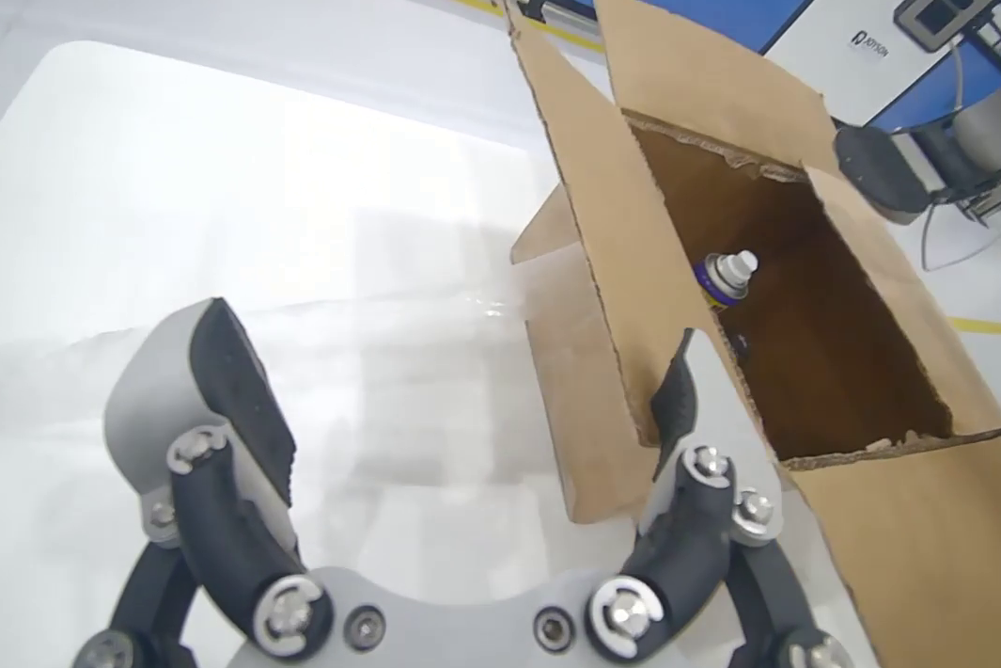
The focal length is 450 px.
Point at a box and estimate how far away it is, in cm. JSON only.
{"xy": [901, 493], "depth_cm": 19.6}
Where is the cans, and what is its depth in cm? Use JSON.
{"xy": [727, 276], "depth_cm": 34.0}
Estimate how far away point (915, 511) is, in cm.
19.2
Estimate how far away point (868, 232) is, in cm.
34.8
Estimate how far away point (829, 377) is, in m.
0.386
